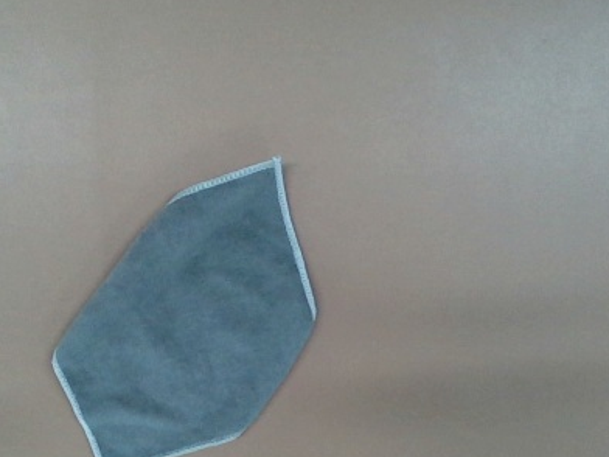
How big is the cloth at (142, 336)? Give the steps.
True size ≈ 24.5 cm
Endpoints: (53, 366), (308, 281)
Size in the image = sqrt((308 - 53)^2 + (366 - 281)^2) = 269 px
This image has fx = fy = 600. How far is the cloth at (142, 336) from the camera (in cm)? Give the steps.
Depth = focal length * true size / size in the image = 600 * 24.5 / 269 = 54.6 cm
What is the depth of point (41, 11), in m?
0.503
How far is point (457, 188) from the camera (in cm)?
52.8
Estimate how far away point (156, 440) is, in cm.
56.3
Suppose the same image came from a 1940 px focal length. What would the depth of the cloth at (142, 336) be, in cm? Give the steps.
Depth = focal length * true size / size in the image = 1940 * 24.5 / 269 = 176.7 cm
